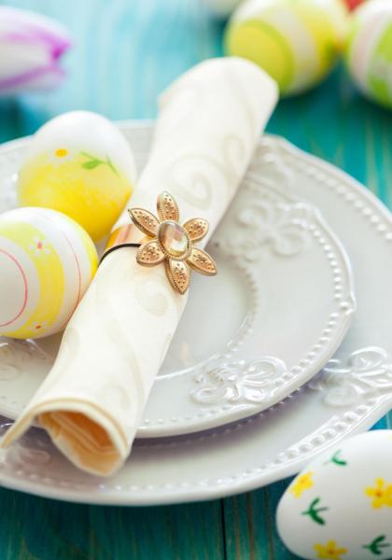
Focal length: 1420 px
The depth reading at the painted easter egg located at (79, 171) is 58.2 cm.
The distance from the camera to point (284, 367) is 54.6 cm.
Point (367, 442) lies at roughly 49.3 cm from the camera.
